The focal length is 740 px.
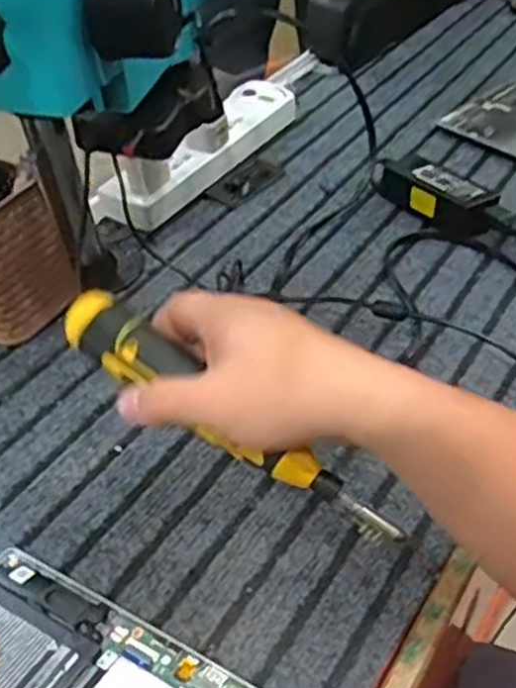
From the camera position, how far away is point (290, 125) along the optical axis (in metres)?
0.846

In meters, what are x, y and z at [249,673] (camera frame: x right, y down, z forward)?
(-0.005, 0.181, 0.393)

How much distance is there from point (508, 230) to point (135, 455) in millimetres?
374

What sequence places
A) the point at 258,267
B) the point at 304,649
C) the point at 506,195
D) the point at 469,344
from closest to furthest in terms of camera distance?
the point at 304,649, the point at 469,344, the point at 258,267, the point at 506,195

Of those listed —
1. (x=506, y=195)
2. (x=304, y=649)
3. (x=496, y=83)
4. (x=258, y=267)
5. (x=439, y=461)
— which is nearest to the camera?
(x=439, y=461)

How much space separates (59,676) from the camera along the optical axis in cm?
38.5

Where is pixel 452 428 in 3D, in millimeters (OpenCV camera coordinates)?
(94, 41, 350)

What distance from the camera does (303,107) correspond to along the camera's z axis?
2.949ft

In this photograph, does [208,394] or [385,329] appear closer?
[208,394]

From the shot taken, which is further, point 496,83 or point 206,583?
point 496,83

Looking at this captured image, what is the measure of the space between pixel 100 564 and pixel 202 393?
14.7cm

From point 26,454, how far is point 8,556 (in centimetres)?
9.4

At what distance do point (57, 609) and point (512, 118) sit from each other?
68.2 cm

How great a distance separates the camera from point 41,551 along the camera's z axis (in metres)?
0.461

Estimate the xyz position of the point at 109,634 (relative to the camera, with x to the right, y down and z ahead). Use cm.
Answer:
(-8.0, 15.9, 40.3)

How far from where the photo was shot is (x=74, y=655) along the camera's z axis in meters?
0.392

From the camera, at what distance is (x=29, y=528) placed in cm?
47.6

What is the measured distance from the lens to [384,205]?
0.712 meters

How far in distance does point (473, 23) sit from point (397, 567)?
2.712 feet

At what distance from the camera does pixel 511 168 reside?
74.6 cm

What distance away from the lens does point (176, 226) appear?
72.1 centimetres

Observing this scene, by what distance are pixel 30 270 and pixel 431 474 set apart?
0.361 meters

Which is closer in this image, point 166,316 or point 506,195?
point 166,316
